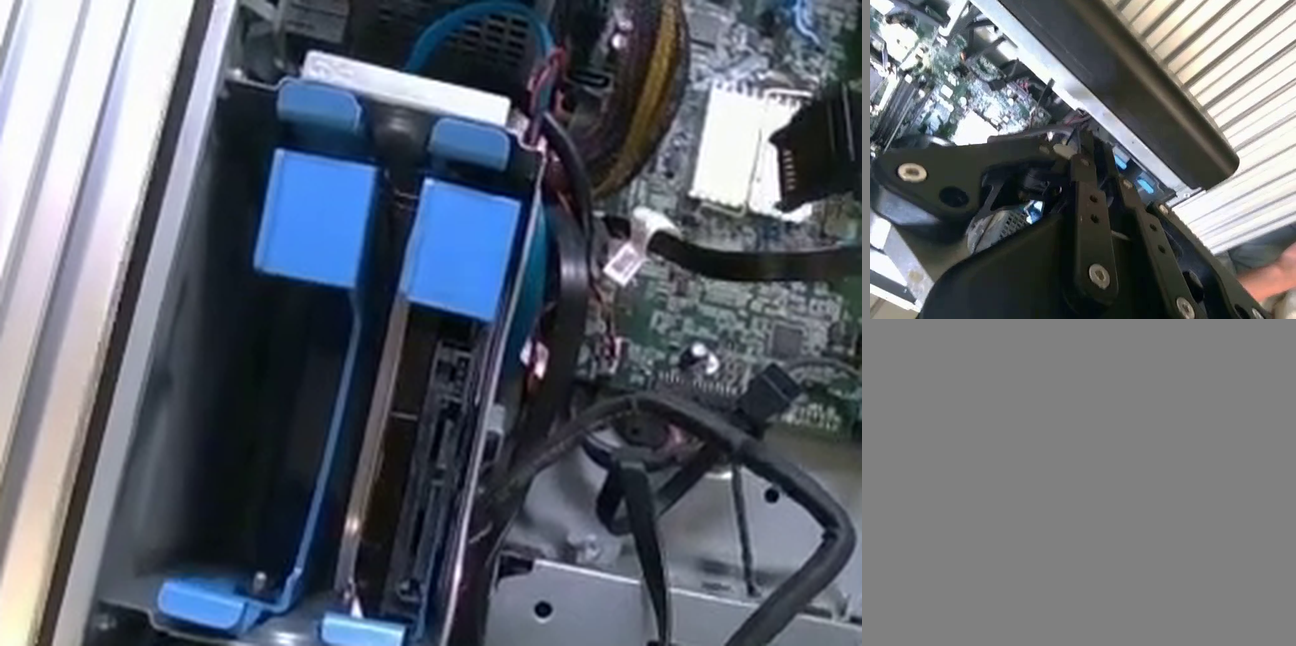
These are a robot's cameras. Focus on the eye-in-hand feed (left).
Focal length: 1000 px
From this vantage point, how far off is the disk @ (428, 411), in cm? 20.7
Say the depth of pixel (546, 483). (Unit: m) 0.347
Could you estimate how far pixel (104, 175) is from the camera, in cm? 37.4
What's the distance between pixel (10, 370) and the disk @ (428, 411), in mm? 210
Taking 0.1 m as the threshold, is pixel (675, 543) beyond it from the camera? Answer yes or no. yes
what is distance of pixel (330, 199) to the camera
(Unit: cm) 20.9
